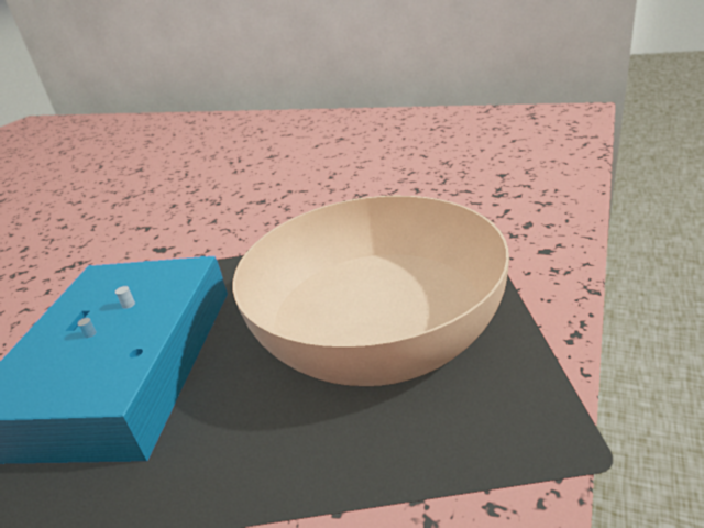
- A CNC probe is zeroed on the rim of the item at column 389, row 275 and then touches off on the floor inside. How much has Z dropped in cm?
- roughly 3.5 cm
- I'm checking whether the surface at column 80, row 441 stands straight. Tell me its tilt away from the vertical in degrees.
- roughly 0 degrees
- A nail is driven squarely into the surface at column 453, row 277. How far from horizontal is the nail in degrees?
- roughly 90 degrees
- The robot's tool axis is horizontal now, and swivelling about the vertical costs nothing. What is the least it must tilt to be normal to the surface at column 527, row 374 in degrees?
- roughly 90 degrees
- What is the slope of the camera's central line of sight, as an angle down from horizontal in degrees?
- roughly 32 degrees
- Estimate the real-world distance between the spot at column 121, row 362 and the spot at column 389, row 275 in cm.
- roughly 15.5 cm
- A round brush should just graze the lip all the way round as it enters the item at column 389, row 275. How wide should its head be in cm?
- roughly 14.0 cm
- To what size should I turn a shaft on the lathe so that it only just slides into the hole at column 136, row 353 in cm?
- roughly 0.7 cm
